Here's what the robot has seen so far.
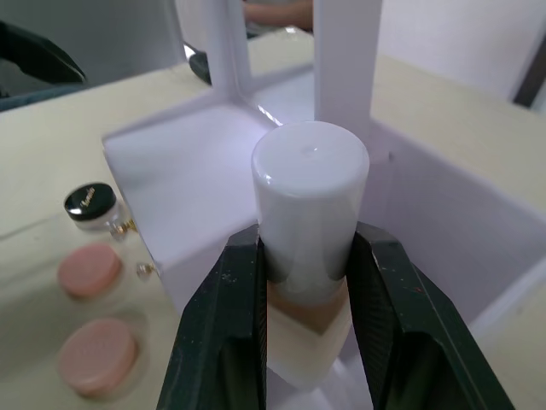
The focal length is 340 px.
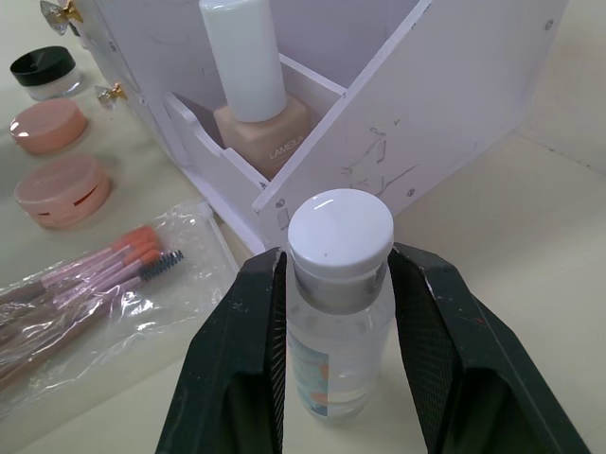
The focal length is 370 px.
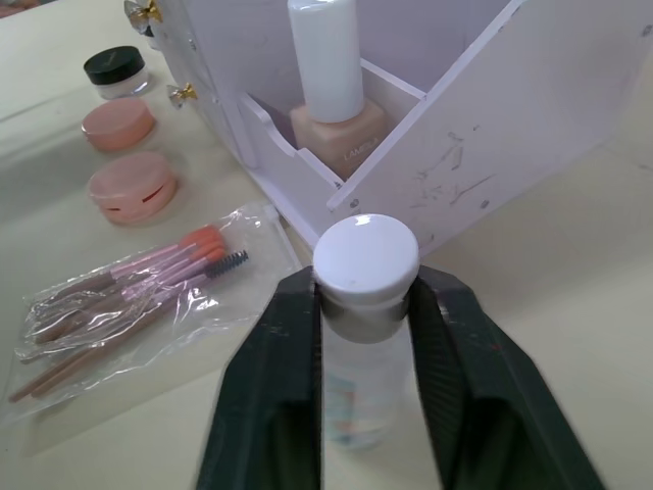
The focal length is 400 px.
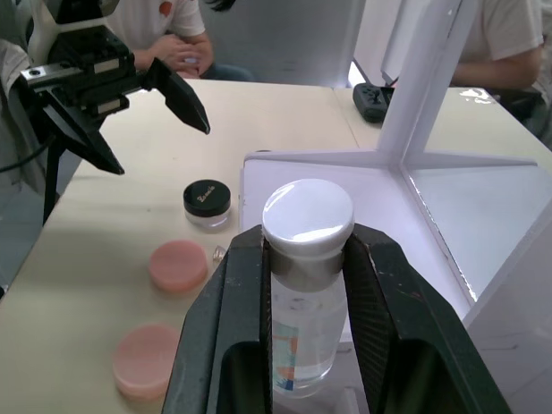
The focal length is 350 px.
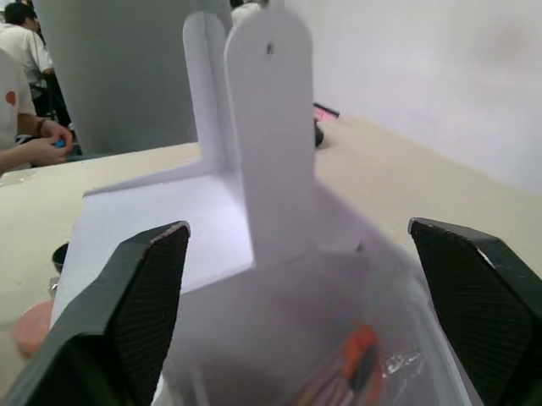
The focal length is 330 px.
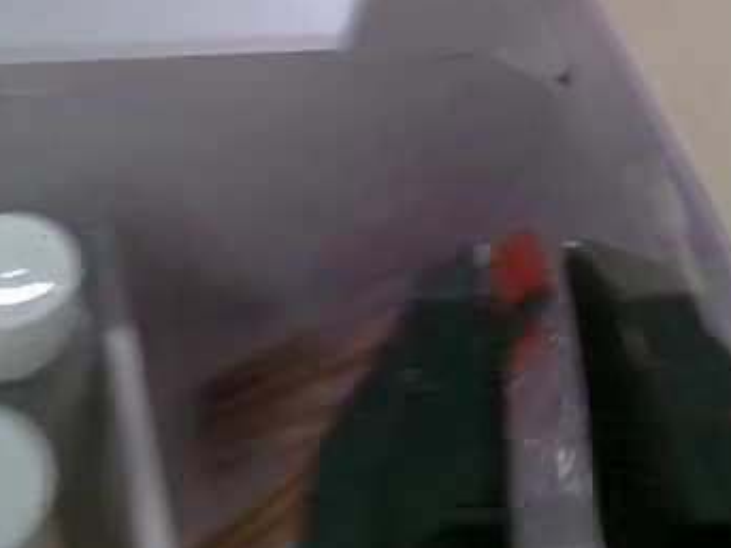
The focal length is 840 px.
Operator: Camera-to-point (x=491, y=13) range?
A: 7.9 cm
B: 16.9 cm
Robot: B: 16.9 cm
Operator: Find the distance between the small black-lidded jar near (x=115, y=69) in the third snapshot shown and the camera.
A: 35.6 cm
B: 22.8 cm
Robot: A: 35.6 cm
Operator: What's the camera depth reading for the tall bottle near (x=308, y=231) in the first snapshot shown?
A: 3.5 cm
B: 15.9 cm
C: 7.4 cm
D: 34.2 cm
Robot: C: 7.4 cm
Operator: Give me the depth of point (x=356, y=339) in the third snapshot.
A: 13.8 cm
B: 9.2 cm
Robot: B: 9.2 cm
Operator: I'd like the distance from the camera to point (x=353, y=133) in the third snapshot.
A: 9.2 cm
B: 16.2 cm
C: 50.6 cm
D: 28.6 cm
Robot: B: 16.2 cm
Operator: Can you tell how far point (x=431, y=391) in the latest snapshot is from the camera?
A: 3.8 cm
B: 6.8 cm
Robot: B: 6.8 cm
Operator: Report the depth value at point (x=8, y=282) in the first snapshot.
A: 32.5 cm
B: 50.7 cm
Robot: A: 32.5 cm
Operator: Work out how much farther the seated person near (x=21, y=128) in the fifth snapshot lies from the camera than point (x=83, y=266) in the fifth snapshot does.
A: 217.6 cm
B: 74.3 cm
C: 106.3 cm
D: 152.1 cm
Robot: B: 74.3 cm
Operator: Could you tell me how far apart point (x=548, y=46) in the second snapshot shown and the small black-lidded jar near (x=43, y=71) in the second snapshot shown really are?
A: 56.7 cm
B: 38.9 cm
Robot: B: 38.9 cm
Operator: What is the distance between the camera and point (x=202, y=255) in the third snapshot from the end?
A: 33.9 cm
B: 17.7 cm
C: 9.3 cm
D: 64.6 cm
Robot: A: 33.9 cm
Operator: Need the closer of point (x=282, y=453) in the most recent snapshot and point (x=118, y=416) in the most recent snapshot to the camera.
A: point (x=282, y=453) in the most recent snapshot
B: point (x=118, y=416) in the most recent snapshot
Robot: B: point (x=118, y=416) in the most recent snapshot
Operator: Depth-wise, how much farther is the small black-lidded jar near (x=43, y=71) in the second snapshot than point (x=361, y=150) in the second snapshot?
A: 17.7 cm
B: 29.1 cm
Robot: A: 17.7 cm
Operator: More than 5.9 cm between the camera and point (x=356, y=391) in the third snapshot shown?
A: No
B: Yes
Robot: B: Yes
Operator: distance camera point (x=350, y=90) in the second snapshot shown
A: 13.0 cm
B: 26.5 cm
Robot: A: 13.0 cm
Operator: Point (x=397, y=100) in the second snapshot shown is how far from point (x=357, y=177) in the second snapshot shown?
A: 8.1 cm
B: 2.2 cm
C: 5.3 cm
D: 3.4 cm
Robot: D: 3.4 cm
